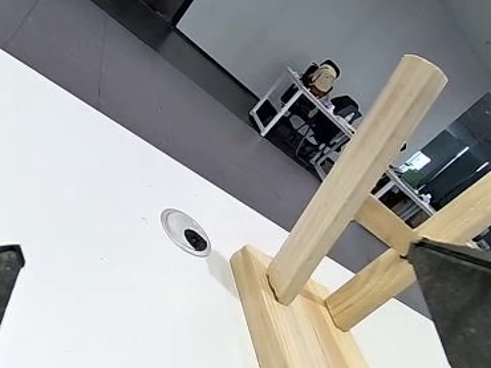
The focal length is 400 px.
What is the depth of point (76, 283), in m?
0.237
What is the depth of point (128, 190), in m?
0.348
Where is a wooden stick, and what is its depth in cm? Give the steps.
Location: (416, 83)
Edges: (276, 293), (429, 63)
Span in pixels = sqrt((429 - 276)^2 + (293 - 63)^2) = 276 px
True span: about 20.5 cm
Depth = focal length * true span / span in pixels = 400 * 20.5 / 276 = 29.7 cm
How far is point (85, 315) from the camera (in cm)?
22.5
